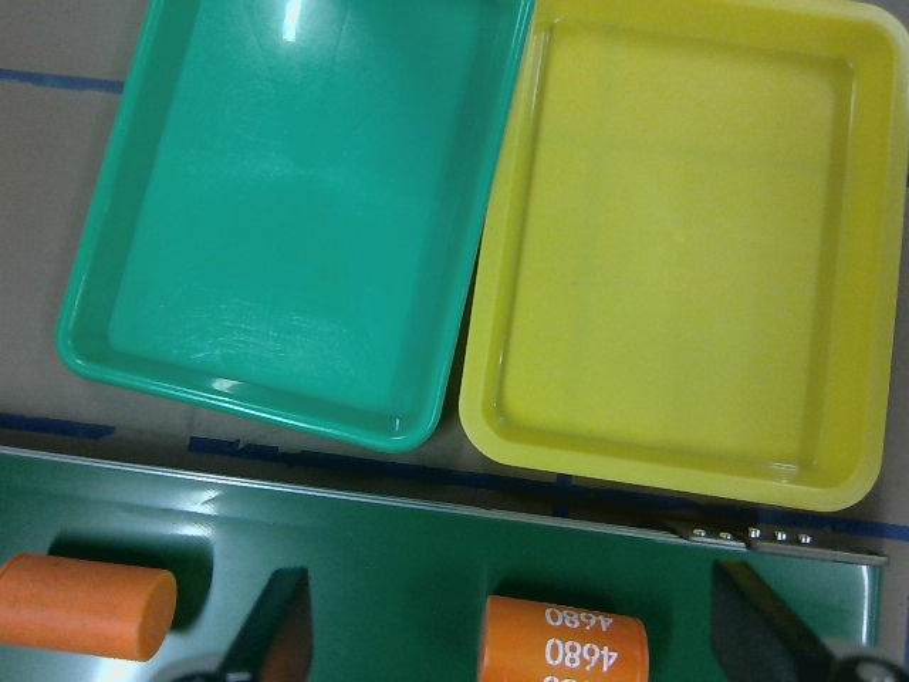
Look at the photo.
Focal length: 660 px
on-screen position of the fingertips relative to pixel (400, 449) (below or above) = below
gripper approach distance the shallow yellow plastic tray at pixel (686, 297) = 28.6 cm
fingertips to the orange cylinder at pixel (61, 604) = 28.8 cm
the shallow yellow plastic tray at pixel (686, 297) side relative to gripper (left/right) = right
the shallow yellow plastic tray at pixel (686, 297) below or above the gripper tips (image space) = above
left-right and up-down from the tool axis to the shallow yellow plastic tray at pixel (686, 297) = right 13.9 cm, up 5.5 cm
